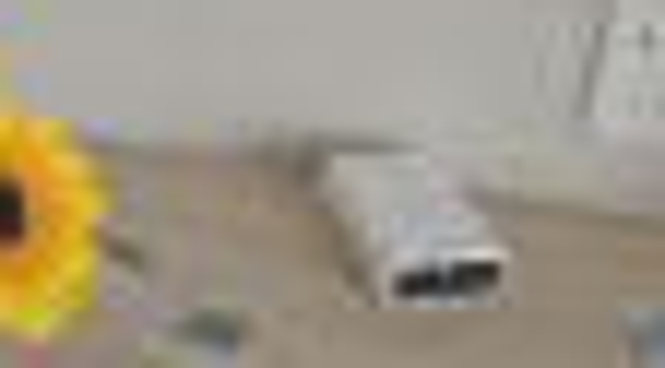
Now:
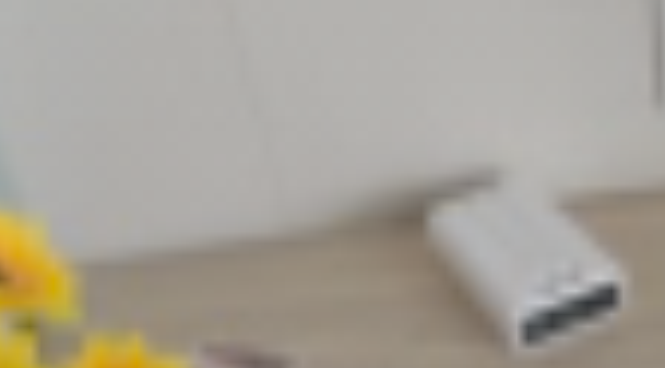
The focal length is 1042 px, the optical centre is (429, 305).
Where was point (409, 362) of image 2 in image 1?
[274, 287]
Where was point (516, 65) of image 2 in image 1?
[453, 42]
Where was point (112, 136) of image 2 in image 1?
[43, 0]
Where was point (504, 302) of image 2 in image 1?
[384, 251]
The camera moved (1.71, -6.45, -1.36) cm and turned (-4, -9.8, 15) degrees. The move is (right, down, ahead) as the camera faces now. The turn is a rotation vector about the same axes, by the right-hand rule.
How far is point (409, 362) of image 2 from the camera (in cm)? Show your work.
In image 1: (274, 287)
Lens distortion: small
Corrected for the turn = (274, 287) rotated by (4, 9.8, -15) degrees = (442, 233)
Parallax in y = 233 - 362 = -129 px
Pixels from centre = 233 - 305 = -72 px
Depth = (focal length * move down - pixels from centre * move ahead) / parallax = (1042 * (-6.45) - (-72) * (-1.36)) / (-129) = (-6720.9 - 97.92) / (-129) = -6818.82 / (-129) = 52.9 cm
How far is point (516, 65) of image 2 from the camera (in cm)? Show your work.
In image 1: (453, 42)
Lens distortion: small
Corrected for the turn = (453, 42) rotated by (4, 9.8, -15) degrees = (552, -61)
Parallax in y = -61 - 65 = -126 px
Pixels from centre = -61 - 305 = -366 px
Depth = (focal length * move down - pixels from centre * move ahead) / parallax = (1042 * (-6.45) - (-366) * (-1.36)) / (-126) = (-6720.9 - 497.76) / (-126) = -7218.66 / (-126) = 57.3 cm
